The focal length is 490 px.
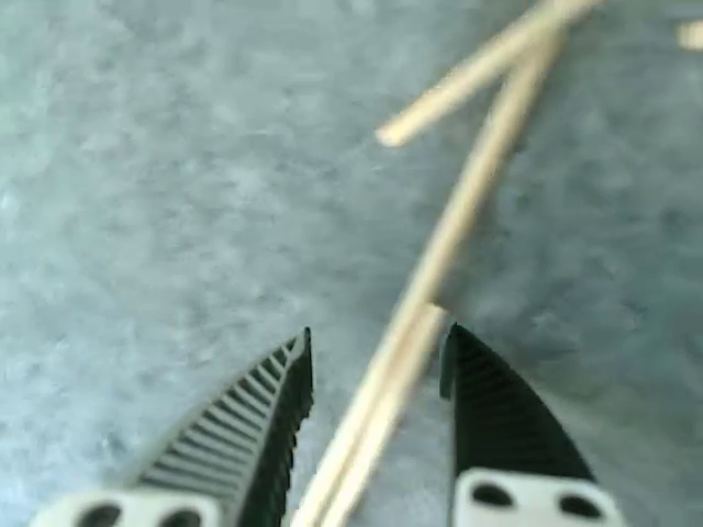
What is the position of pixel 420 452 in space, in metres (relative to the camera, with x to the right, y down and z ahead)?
(0.020, 0.053, 0.140)

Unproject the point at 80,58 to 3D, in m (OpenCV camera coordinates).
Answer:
(-0.088, -0.068, 0.163)

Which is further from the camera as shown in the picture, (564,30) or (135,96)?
(135,96)

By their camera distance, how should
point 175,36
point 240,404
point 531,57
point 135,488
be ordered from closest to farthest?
point 135,488, point 240,404, point 531,57, point 175,36

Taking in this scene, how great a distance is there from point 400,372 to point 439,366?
11 mm

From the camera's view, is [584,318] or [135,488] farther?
[584,318]

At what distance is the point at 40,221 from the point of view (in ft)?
0.567

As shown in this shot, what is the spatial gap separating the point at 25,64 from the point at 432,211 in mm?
148

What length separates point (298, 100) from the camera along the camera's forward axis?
0.142 metres

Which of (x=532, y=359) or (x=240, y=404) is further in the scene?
(x=532, y=359)

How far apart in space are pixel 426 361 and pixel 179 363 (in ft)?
0.262

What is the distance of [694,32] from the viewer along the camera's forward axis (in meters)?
0.114

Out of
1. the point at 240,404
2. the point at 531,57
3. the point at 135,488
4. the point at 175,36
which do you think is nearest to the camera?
the point at 135,488

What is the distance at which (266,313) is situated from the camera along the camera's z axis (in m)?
0.151

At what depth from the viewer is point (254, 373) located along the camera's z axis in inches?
4.24

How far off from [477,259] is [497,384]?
0.040 meters

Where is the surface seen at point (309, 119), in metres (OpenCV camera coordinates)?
(-0.012, -0.042, 0.142)

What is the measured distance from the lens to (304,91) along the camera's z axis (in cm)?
14.2

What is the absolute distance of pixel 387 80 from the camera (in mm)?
135

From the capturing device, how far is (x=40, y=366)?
17.8 centimetres

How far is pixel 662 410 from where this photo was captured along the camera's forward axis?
0.399 ft

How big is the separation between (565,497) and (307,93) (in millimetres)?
116

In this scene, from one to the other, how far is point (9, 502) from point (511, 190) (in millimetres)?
212
